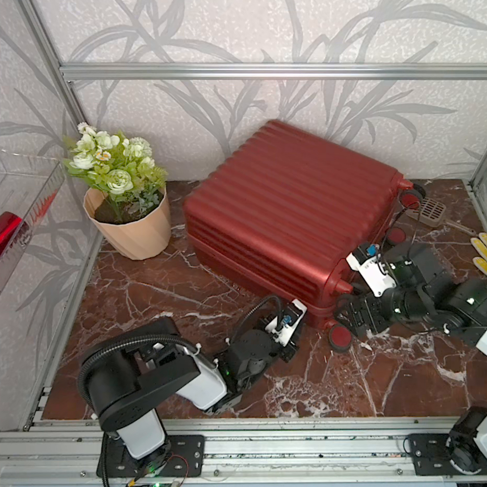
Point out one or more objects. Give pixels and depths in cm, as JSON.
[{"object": "aluminium base rail", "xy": [236, 453], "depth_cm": 76.1}, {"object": "aluminium cage frame", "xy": [219, 447], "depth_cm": 77.0}, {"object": "white flowers green plant", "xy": [133, 182], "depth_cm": 87.2}]
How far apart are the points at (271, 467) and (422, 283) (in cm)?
48.3
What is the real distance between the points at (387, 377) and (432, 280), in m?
0.394
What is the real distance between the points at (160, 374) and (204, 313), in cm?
47.6
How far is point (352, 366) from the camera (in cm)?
86.8
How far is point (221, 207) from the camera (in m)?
0.850
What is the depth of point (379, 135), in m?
1.147
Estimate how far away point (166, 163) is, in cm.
122.2
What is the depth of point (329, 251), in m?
0.775
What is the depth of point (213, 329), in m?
0.925
